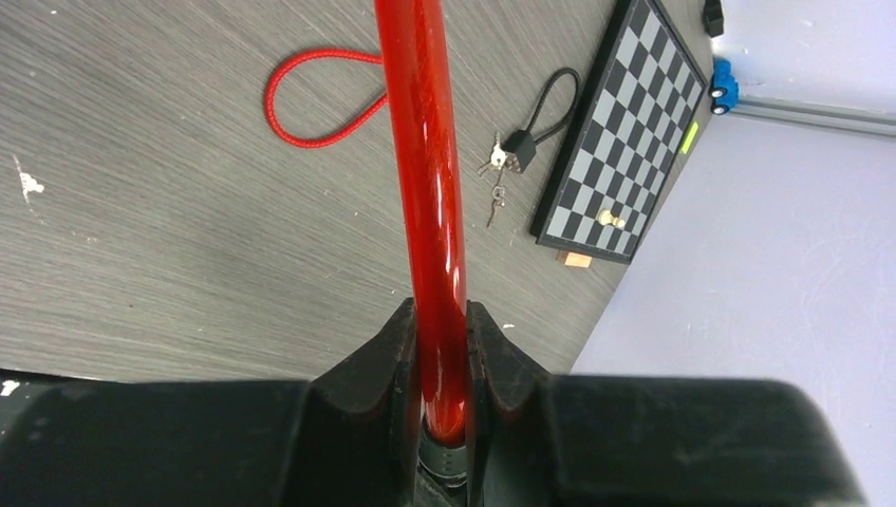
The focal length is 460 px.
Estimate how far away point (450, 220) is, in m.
0.110
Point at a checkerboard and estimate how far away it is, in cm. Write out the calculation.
Location: (645, 87)
Opposite edges: (579, 253), (669, 26)
Span in the image = √((669 - 579)² + (253 - 26)²) = 244 px
True span ≈ 30.9 cm
Distance from the camera = focal length · true span / span in the image = 460 · 30.9 / 244 = 58.3 cm
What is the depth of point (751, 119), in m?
0.844
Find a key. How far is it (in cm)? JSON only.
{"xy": [496, 163], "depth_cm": 46.5}
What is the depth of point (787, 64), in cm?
73.0
